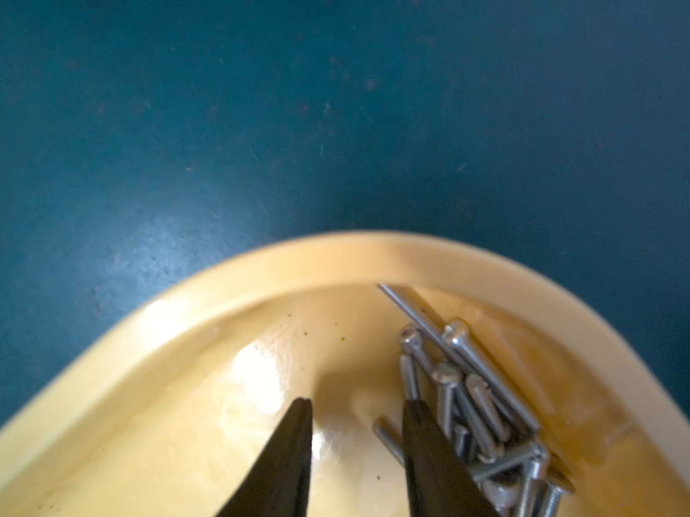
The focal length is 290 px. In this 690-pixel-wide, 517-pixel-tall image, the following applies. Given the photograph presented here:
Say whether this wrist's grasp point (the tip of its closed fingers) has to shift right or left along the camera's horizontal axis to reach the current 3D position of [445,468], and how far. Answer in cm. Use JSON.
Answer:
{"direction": "right", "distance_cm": 2.0}

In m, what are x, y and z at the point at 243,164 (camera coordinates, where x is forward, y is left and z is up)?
(0.099, 0.035, 0.030)

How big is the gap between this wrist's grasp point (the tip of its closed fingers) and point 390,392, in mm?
19

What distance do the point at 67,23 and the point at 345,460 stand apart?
0.550 feet

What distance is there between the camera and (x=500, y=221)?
10.4 centimetres

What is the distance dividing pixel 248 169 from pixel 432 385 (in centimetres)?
9.5

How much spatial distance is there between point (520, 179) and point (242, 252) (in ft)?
0.334

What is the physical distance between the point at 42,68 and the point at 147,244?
60 mm

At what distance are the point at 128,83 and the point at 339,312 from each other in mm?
100

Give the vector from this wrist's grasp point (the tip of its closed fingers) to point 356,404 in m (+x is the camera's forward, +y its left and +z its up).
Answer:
(0.012, -0.002, -0.001)

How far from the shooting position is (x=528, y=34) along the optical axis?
9.8 centimetres

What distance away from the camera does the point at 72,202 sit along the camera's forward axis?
9.9 cm

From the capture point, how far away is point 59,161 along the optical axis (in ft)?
0.319

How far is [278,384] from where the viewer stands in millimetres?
106

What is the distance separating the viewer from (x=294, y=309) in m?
0.103

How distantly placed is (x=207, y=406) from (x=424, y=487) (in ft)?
0.258

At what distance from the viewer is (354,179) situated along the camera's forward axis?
0.331ft

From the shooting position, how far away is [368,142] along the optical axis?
0.100 meters

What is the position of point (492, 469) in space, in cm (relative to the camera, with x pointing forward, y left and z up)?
(9.8, -5.0, -6.7)

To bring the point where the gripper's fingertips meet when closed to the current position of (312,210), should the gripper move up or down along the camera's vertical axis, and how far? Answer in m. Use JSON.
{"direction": "up", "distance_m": 0.065}

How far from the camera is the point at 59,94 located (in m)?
0.095

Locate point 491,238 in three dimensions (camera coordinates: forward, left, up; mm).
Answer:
(105, -53, 7)
